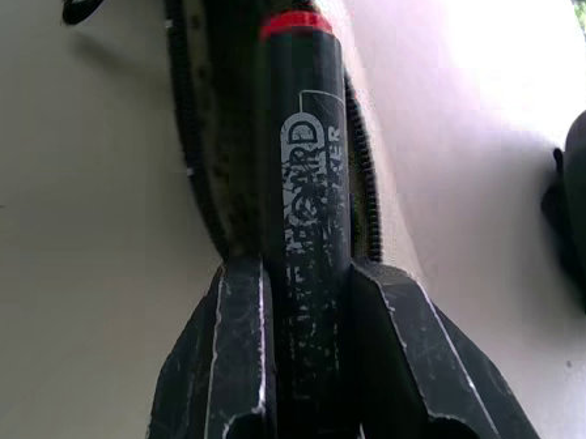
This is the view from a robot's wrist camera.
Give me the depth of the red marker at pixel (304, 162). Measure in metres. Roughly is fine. Approximately 0.09 metres.
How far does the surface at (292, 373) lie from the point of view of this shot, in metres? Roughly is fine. Approximately 0.08 metres.
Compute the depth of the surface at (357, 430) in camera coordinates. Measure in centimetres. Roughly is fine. Approximately 8 centimetres.
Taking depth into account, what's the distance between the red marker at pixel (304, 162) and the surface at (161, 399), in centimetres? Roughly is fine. Approximately 5 centimetres.
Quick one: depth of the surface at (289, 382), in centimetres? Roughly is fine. Approximately 8 centimetres.
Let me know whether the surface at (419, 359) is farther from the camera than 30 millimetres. Yes.
